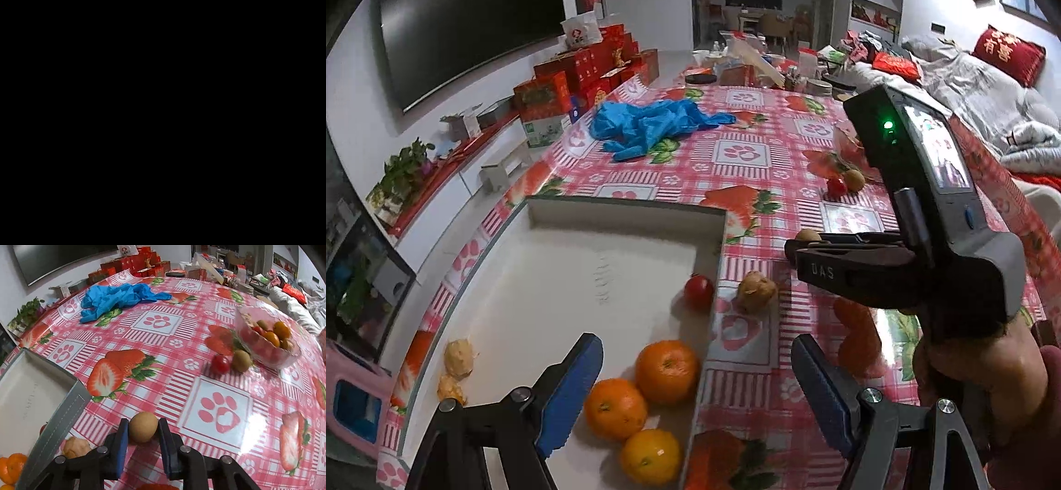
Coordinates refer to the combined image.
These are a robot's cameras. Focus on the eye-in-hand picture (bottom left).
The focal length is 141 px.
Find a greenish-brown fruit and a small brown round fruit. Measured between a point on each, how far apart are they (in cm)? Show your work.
Greenish-brown fruit: pixel (242, 360), depth ≈ 13.4 cm
Small brown round fruit: pixel (143, 427), depth ≈ 10.9 cm
Gap in the image plane ≈ 13.3 cm
Depth gap = 13.4 - 10.9 = 2.5 cm
Distance = sqrt(gap in the image plane^2 + depth gap^2) = sqrt(13.3^2 + 2.5^2) = 13.5 cm
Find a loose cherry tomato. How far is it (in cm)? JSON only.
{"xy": [221, 364], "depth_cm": 13.9}
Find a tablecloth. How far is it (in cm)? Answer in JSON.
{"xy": [159, 373], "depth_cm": 16.2}
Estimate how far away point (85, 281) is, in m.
1.347
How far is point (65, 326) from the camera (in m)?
0.271
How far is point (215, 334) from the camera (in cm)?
19.0
